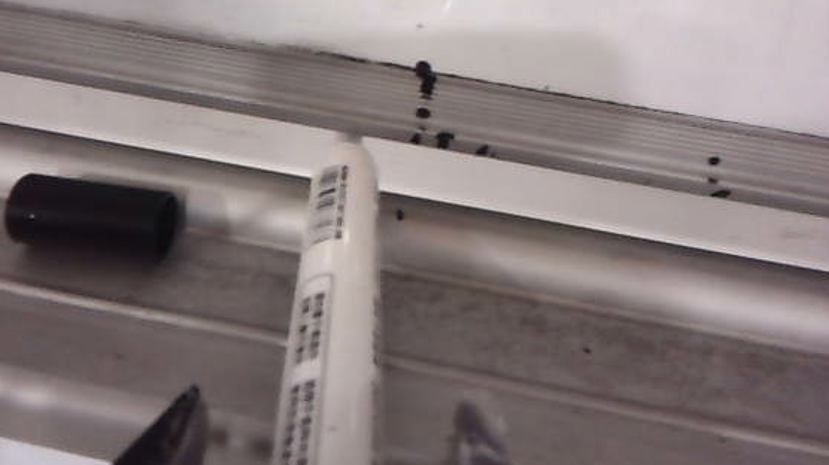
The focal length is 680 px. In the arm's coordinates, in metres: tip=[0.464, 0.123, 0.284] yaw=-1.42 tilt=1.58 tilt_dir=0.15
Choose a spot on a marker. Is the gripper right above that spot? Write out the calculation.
Marker: pixel (327, 345)
Spot straight below the gripper: (325, 412)
Error right in the image ≈ 0.000 m
Error up in the image ≈ 0.010 m
Image right, in the arm's axes = (cos(yaw), sin(yaw)) = (cos(-1.42), sin(-1.42)) = (0.150, -0.989)
Image up, in the arm's axes = (-sin(yaw), cos(yaw)) = (0.989, 0.150)
Move = error right × image right + error up × image up = 0.000 × (0.150, -0.989) + 0.010 × (0.989, 0.150) = (0.010, 0.002) m
Goal = tip + move = (0.464, 0.123) + (0.010, 0.002) = (0.474, 0.125) m
Distance to move = √(0.010² + 0.002²) = 0.010 m
Lined up (within 0.02 m)? 0.010 < 0.02, so yes
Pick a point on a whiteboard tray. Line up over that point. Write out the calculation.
Whiteboard tray: pixel (619, 298)
Spot straight below the gripper: (325, 412)
Error right in the image ≈ 0.058 m
Error up in the image ≈ 0.050 m
Image right, in the arm's axes = (cos(yaw), sin(yaw)) = (cos(-1.42), sin(-1.42)) = (0.150, -0.989)
Image up, in the arm's axes = (-sin(yaw), cos(yaw)) = (0.989, 0.150)
Move = error right × image right + error up × image up = 0.058 × (0.150, -0.989) + 0.050 × (0.989, 0.150) = (0.058, -0.050) m
Goal = tip + move = (0.464, 0.123) + (0.058, -0.050) = (0.522, 0.073) m
Distance to move = √(0.058² + (-0.050)²) = 0.077 m
Already lined up (within 0.02 m)? 0.077 ≥ 0.02, so no
